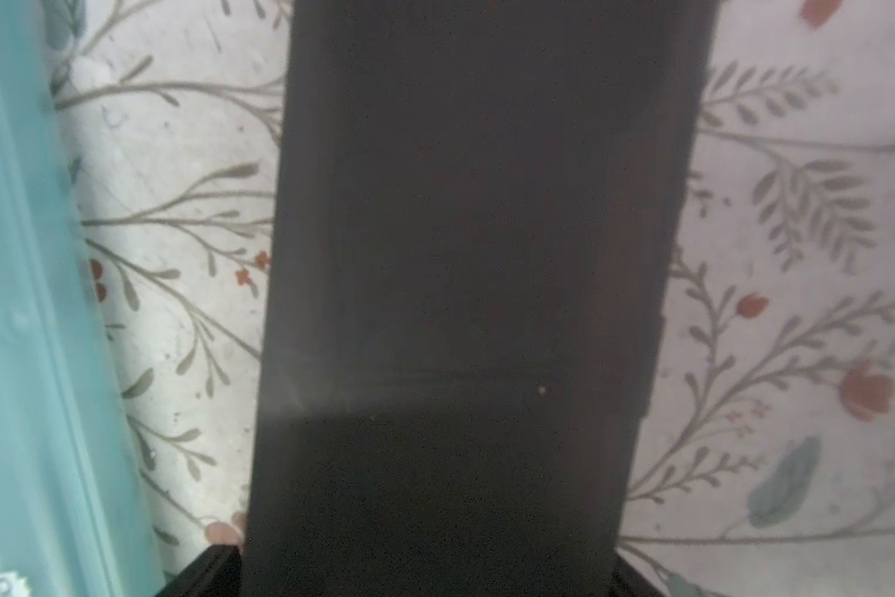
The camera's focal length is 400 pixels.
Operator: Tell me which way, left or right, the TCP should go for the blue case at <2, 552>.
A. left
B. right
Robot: A. left
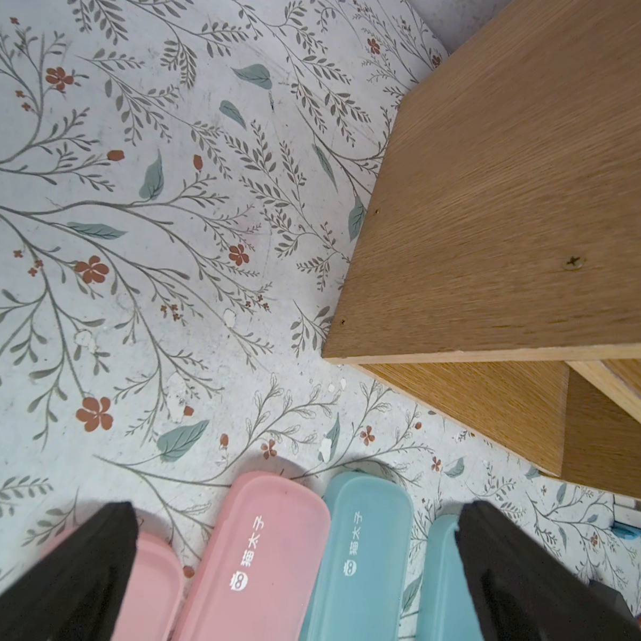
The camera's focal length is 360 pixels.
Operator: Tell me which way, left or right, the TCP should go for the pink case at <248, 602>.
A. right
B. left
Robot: B. left
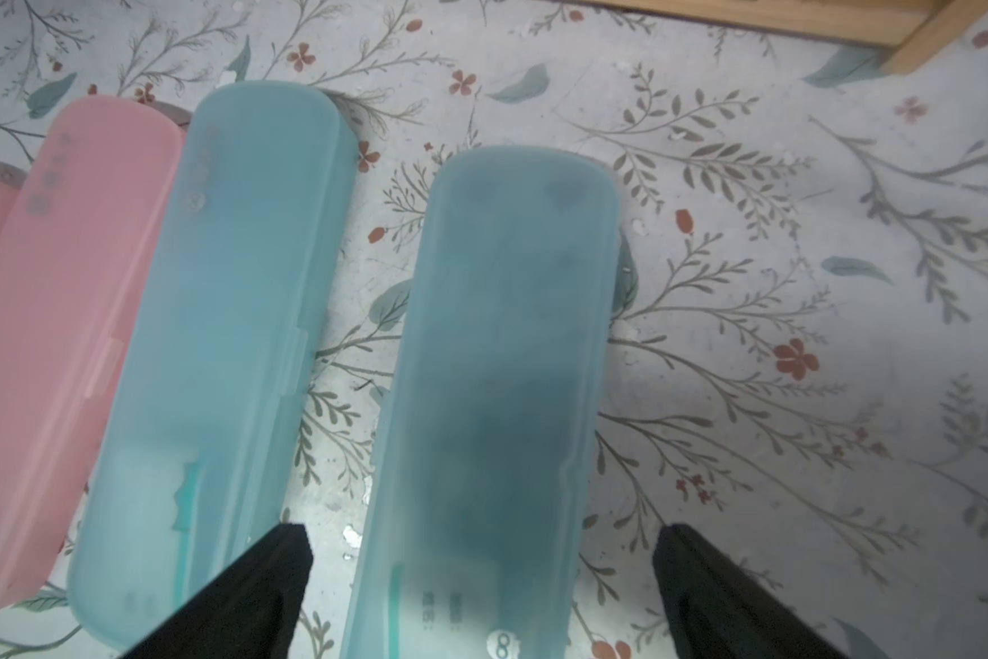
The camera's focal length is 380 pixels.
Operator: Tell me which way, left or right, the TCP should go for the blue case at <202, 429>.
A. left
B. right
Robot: A. left
